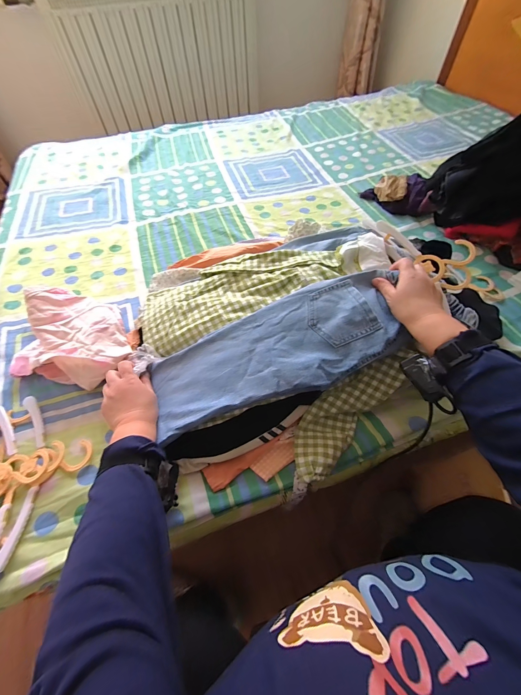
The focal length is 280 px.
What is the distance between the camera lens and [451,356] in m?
0.38

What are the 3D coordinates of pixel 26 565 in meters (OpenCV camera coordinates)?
(-0.330, 0.308, 0.395)

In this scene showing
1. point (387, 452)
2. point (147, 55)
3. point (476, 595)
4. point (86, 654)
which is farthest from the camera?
point (147, 55)

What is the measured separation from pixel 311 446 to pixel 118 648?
12.37 inches

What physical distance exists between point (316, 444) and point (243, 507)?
0.15 meters

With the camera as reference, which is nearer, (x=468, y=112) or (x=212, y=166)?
(x=212, y=166)

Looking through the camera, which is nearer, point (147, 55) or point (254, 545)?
point (254, 545)

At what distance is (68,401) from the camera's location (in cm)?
52.6

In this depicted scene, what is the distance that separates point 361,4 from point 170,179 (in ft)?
5.28

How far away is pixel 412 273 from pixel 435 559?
1.297 ft

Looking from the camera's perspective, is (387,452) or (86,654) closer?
(86,654)

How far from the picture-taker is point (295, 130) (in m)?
1.19

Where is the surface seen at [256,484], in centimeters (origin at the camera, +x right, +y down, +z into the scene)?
(-0.7, 21.8, 44.4)

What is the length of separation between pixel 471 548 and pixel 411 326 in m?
0.46

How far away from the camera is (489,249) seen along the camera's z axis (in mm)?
735

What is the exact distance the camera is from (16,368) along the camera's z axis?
53.4 centimetres

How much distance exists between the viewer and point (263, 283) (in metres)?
0.57

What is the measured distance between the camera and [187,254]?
0.76 meters

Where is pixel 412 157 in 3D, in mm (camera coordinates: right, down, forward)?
(562, -703, 1038)

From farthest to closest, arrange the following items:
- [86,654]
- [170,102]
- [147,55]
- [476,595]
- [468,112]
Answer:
1. [170,102]
2. [147,55]
3. [468,112]
4. [476,595]
5. [86,654]

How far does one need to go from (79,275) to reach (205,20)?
1.62 m

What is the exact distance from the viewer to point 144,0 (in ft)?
4.21

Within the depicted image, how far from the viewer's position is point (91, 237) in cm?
80.4
